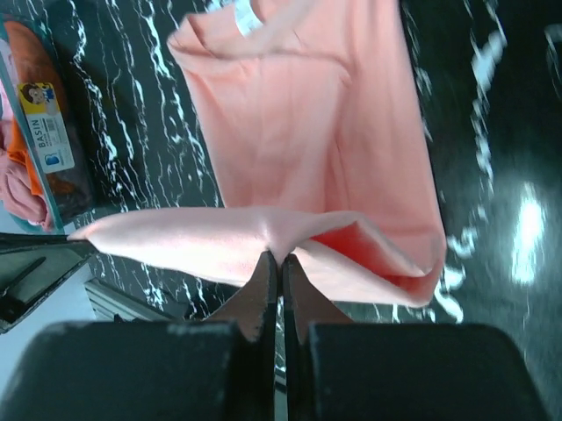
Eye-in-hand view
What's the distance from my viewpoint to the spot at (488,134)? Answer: 22.1 centimeters
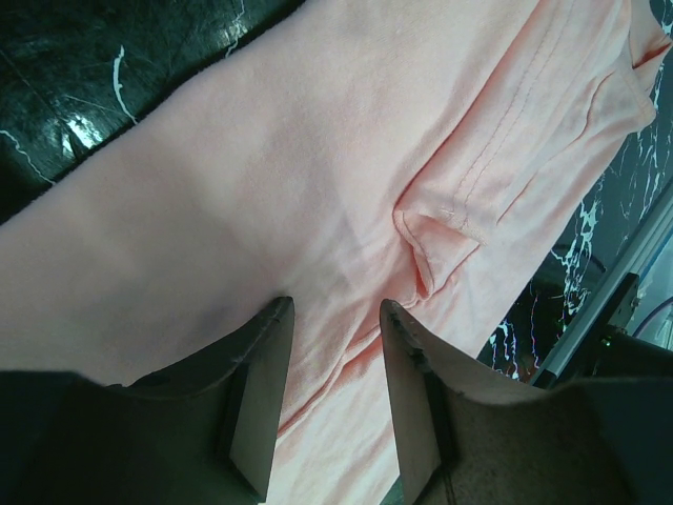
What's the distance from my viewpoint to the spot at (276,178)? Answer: 12.9 centimeters
